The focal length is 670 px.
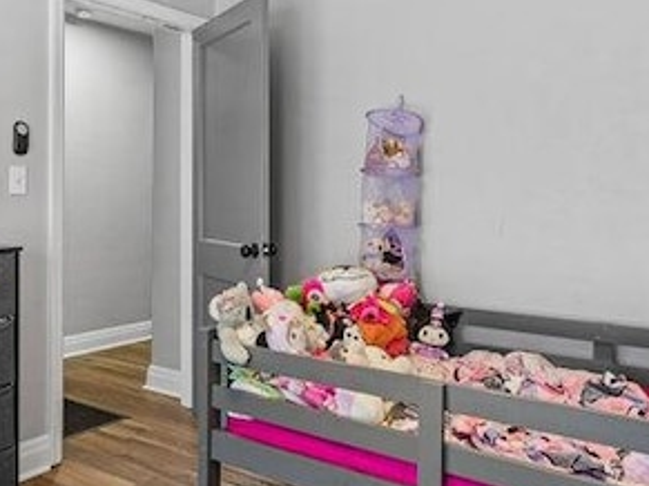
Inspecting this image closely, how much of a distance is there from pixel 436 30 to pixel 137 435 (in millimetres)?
2320

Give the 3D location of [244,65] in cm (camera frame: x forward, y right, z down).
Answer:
(300, -37, -81)

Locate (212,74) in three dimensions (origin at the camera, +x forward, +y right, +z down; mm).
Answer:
(3265, -557, -842)

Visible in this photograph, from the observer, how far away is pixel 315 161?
10.5ft

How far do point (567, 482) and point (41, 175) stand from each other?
2.29 meters

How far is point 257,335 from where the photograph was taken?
2.13m

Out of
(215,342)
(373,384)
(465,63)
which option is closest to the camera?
(373,384)

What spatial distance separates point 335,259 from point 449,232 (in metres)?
0.59

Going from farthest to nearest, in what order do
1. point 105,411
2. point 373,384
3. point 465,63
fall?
point 105,411
point 465,63
point 373,384

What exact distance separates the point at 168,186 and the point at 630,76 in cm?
247

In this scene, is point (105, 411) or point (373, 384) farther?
point (105, 411)

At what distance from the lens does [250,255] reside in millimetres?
2946

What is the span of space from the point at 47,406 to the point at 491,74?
2309mm

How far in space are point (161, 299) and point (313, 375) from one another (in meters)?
2.17

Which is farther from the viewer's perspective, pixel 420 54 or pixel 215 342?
pixel 420 54

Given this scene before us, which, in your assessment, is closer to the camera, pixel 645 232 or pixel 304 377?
pixel 304 377

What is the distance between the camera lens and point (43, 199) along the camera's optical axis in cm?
280

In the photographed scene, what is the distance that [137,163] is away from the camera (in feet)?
16.5

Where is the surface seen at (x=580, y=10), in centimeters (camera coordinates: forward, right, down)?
(246, 96, -88)

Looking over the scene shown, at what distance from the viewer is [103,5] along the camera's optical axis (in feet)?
9.79

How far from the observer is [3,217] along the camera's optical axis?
2656mm

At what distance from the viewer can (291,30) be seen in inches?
128

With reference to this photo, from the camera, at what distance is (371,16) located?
298 cm
